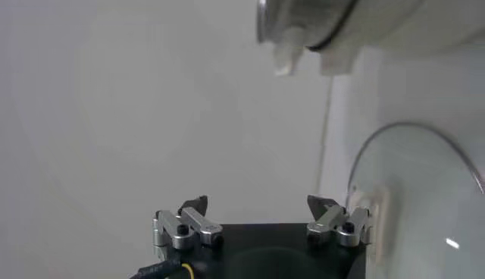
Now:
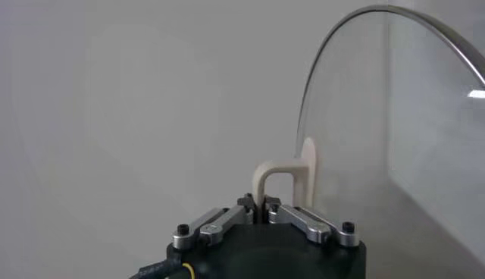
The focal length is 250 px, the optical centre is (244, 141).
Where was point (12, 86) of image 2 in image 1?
[1, 94]
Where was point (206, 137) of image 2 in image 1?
[172, 176]
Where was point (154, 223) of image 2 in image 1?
[102, 245]
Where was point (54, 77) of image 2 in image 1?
[47, 96]
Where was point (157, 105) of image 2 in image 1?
[136, 140]
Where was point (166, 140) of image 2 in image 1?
[136, 172]
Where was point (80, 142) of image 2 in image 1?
[52, 158]
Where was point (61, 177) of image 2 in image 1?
[20, 186]
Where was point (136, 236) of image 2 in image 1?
[80, 256]
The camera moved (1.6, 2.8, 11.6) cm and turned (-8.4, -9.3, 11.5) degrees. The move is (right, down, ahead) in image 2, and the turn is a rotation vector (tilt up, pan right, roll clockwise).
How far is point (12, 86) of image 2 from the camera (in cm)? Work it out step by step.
In image 1: (1, 94)
Lens distortion: small
Corrected for the turn = (1, 94) rotated by (8.4, 9.3, -11.5) degrees = (58, 105)
Shift in x = 58 - 12 = 46 px
Pixels from centre = 58 - 244 = -186 px
Depth = (focal length · move right - pixels from centre · move ahead) / shift = (250 · 1.6 - (-186) · 11.6) / 46 = (400 - (-2157.6)) / 46 = 2557.6 / 46 = 55.6 cm
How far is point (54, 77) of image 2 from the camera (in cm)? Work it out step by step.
In image 1: (47, 96)
Lens distortion: small
Corrected for the turn = (47, 96) rotated by (8.4, 9.3, -11.5) degrees = (94, 98)
Shift in x = 94 - 54 = 40 px
Pixels from centre = 94 - 244 = -150 px
Depth = (focal length · move right - pixels from centre · move ahead) / shift = (250 · 1.6 - (-150) · 11.6) / 40 = (400 - (-1740)) / 40 = 2140 / 40 = 53.5 cm
